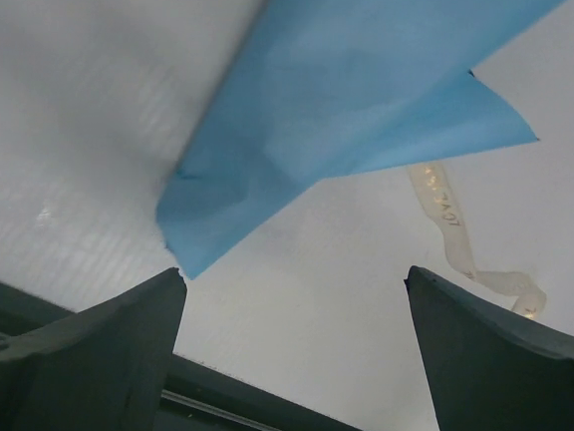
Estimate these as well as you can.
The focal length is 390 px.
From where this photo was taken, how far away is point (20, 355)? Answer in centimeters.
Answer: roughly 6.9 cm
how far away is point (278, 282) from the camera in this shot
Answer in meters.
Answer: roughly 0.277 m
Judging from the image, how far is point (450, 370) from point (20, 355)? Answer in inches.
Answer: roughly 4.0 in
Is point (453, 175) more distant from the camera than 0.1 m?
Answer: yes
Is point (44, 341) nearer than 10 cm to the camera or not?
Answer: yes
